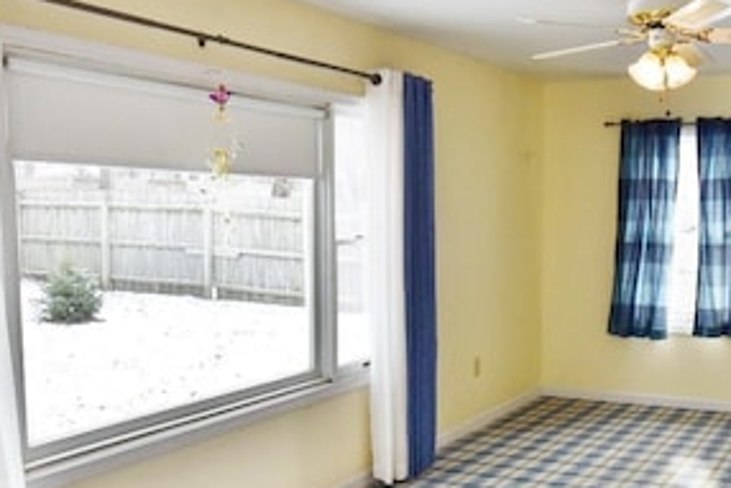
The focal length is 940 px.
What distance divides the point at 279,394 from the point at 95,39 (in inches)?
66.8

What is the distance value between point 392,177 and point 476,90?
56.8 inches

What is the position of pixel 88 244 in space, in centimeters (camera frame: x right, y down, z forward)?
(-95, 1, 355)

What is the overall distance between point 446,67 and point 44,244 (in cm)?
284

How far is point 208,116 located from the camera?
3923mm

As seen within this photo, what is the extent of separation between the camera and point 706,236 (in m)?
6.17

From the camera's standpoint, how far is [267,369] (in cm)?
443

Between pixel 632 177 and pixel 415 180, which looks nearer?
pixel 415 180

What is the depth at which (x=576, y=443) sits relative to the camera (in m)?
5.57

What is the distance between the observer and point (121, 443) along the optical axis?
3.53 metres

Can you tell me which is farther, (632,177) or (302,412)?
(632,177)

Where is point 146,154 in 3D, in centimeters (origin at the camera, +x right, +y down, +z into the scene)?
(-77, -32, 368)

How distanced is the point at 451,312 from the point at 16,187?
2.98m

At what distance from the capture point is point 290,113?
4377 mm

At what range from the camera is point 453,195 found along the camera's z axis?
566cm

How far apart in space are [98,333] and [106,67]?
93cm

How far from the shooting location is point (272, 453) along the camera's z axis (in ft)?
14.0

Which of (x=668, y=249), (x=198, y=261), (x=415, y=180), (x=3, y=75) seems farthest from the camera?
(x=668, y=249)

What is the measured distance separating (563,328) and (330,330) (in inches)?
111

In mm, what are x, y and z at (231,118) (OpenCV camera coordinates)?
(-522, -498, 4045)

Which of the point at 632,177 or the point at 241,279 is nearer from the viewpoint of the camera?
the point at 241,279

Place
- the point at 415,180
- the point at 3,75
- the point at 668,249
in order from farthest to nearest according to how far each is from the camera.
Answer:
the point at 668,249 > the point at 415,180 > the point at 3,75

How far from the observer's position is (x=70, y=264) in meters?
3.48
